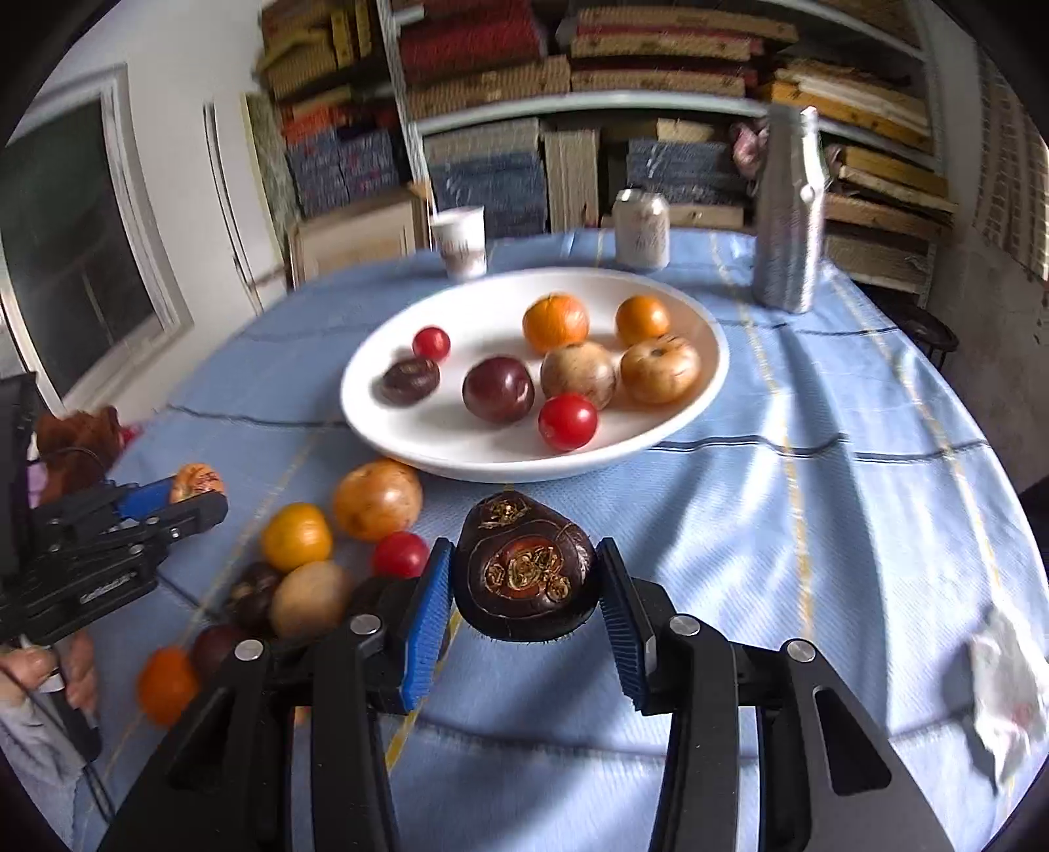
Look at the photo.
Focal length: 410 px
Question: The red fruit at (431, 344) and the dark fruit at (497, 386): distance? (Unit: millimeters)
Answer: approx. 102 mm

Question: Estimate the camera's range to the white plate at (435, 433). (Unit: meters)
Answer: approx. 0.239 m

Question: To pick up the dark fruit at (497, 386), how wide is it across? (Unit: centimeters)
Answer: approx. 3.9 cm

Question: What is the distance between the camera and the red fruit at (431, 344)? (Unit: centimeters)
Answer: approx. 28.9 cm

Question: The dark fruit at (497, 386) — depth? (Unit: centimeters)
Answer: approx. 21.6 cm

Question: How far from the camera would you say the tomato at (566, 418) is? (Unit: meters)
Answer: approx. 0.197 m

